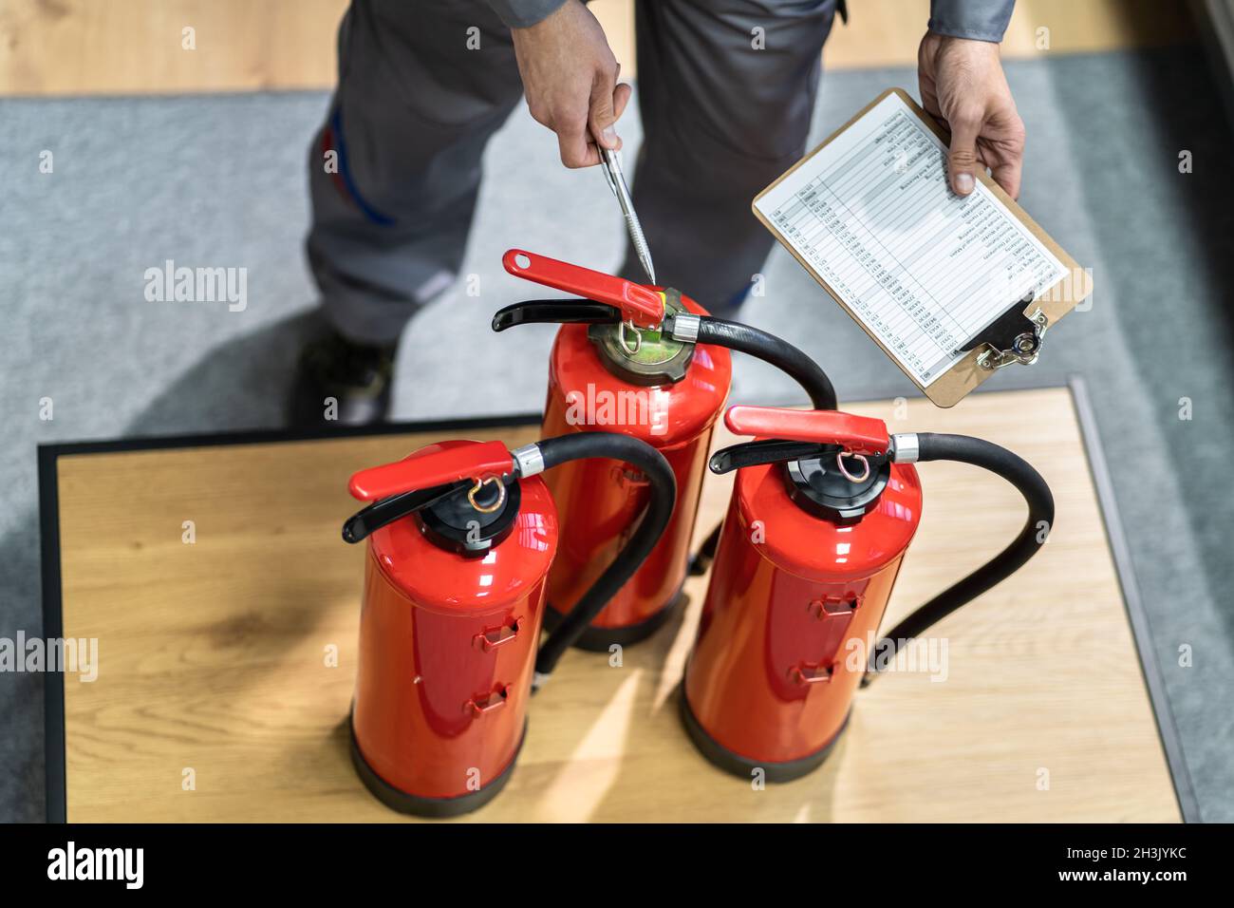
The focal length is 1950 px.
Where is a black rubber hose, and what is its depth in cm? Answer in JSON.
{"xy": [632, 546], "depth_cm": 175.7}
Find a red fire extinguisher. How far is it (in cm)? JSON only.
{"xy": [645, 402], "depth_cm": 171.7}
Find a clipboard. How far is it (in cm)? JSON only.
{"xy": [900, 280], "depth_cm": 182.8}
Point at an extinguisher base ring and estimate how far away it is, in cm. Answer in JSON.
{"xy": [427, 802], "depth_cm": 186.3}
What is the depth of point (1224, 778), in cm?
260.0
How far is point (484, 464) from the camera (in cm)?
161.0
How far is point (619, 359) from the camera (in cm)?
171.0
